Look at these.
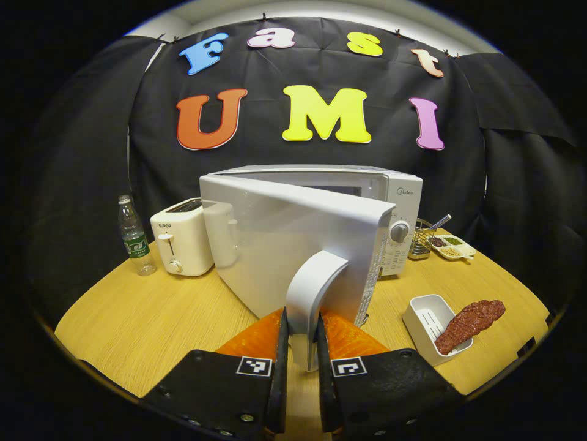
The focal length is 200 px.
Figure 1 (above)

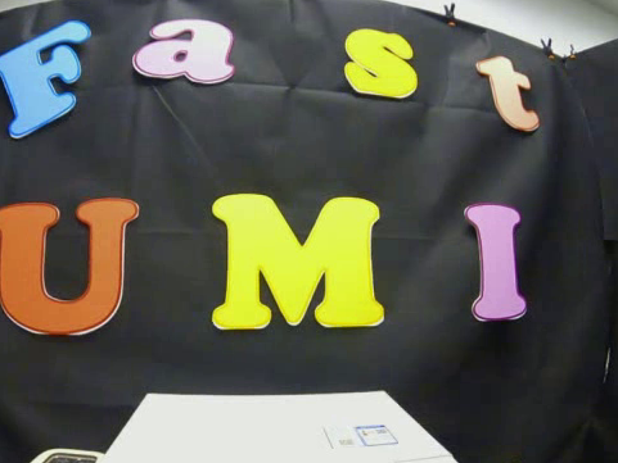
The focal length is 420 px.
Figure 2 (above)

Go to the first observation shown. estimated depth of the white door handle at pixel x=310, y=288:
11 centimeters
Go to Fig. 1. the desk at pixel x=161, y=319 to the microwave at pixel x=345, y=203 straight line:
37 centimeters
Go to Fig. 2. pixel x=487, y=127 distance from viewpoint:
91 centimeters
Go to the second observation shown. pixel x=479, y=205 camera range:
86 centimeters
